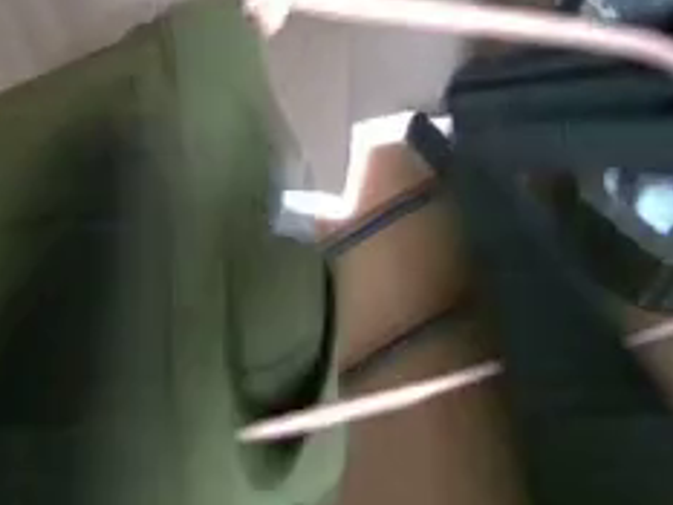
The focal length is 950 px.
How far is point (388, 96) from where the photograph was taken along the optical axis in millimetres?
1345

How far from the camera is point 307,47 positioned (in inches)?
43.01

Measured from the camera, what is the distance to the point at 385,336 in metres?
1.347

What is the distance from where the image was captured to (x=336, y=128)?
1270 mm

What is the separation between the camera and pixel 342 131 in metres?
1.288

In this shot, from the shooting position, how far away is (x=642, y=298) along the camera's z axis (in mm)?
1314
